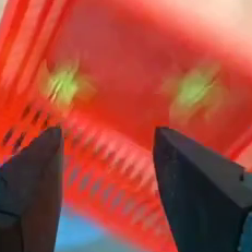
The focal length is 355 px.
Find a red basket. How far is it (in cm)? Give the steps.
Position in the image: (248, 103)
Edges: (107, 227), (220, 29)
Size in pixels = √((220 - 107)² + (227 - 29)²) = 228 px
Real size ≈ 12.3 cm
Distance = focal length × real size / size in pixels = 355 × 12.3 / 228 = 19.2 cm
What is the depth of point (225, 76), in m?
0.191
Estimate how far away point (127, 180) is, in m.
0.220
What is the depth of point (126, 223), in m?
0.197
